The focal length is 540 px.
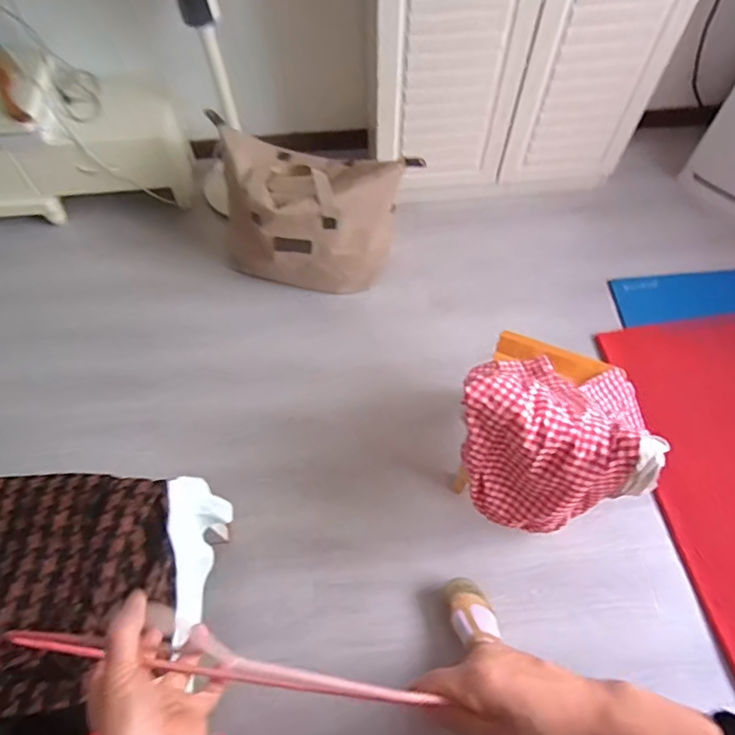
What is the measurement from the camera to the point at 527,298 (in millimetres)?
1650

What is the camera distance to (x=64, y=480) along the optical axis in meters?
0.946

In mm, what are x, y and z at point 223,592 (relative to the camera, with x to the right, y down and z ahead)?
(-324, 505, 1220)

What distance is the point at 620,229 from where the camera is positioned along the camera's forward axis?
1.784 m

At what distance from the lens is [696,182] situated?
5.785ft

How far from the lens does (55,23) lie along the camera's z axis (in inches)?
57.98

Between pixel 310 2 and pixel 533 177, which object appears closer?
pixel 310 2

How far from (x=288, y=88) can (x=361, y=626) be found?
1558mm

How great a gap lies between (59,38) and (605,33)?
56.54 inches

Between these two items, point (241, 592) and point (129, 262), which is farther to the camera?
point (129, 262)

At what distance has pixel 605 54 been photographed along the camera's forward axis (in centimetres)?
138.6

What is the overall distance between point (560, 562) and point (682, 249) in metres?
1.159

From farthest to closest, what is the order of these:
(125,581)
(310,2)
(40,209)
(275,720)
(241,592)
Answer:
(40,209), (310,2), (241,592), (275,720), (125,581)

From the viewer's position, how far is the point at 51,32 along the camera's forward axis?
4.829 feet

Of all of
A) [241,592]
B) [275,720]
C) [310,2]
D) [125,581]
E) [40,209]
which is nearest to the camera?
[125,581]

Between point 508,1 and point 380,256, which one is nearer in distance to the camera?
point 508,1

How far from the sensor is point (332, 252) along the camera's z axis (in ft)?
4.993

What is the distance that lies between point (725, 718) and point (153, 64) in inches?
76.83

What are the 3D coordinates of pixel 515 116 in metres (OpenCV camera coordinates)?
(0.415, -0.705, 1.525)

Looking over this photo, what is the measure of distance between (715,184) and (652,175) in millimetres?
200

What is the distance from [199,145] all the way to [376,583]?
1.511 m

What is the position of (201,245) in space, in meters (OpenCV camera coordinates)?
(-0.568, -0.418, 1.855)

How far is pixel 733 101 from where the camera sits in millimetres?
1640
